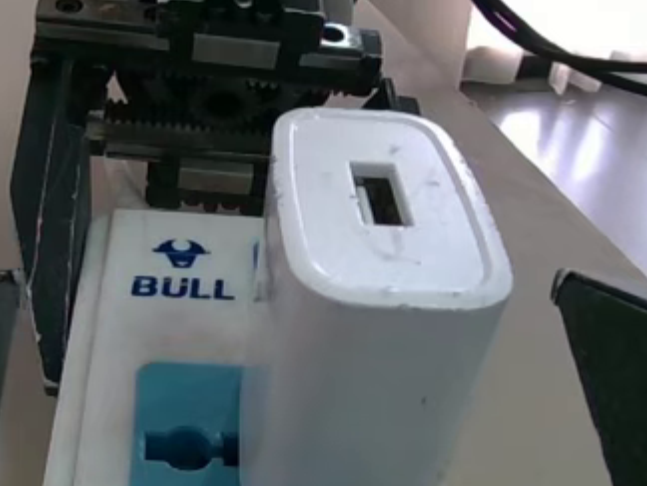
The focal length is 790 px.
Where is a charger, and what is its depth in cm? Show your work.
Position in the image: (372, 337)
Edges: (267, 333), (485, 359)
Apparent size = √((485 − 267)² + (359 − 333)²) = 220 px
True size ≈ 2.5 cm
Depth = focal length × true size / apparent size = 790 × 2.5 / 220 = 9.0 cm
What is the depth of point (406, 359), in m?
0.087
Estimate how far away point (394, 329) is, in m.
0.085
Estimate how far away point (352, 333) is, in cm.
8.5
